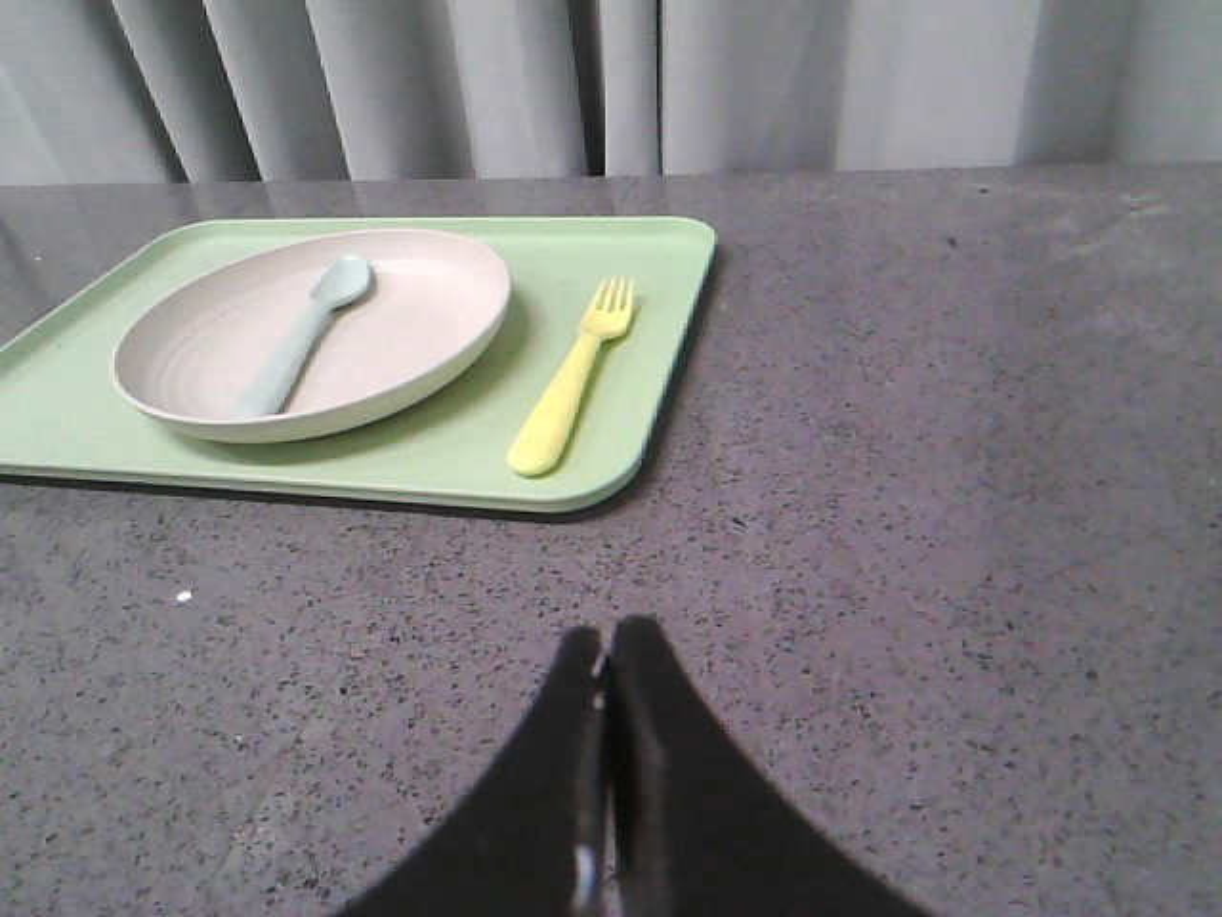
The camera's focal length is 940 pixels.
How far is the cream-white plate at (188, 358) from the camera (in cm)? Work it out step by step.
Actual span ≈ 19.0 cm
Opposite edges: (122, 393), (509, 282)
Apparent span = √((509 - 122)² + (393 - 282)²) = 403 px
Depth = focal length · actual span / apparent span = 940 · 19.0 / 403 = 44.3 cm
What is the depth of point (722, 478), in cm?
38.0
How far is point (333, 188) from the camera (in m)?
0.726
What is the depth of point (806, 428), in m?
0.401
